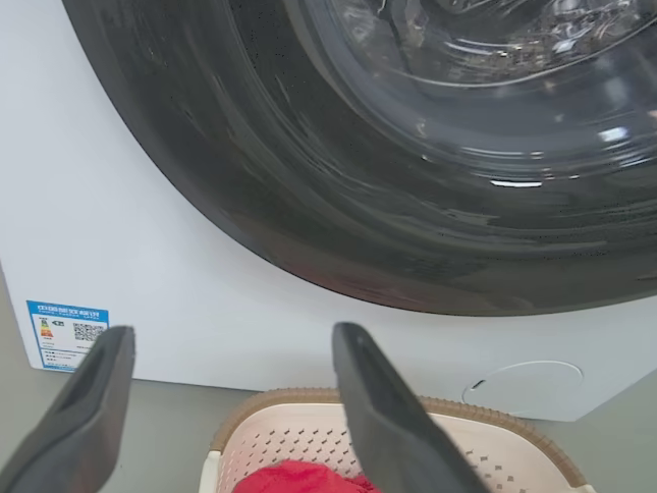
Distance of the point at [181, 150] from the lens? About 28.7 cm.
Distance of the point at [336, 51] from the lens? About 28.9 cm.
Distance of the point at [602, 123] from the lens? About 34.3 cm.
Distance of the point at [105, 161] from the lens? About 32.0 cm.
Distance of the point at [92, 192] from the lens? About 33.6 cm.
Distance of the point at [44, 100] from the lens? About 28.9 cm.
How far into the scene is the point at [277, 257], counting from the camera? Somewhere near 33.9 cm.
Any idea how far the point at [336, 51] is from the point at [181, 150]? I'd say 10.1 cm.
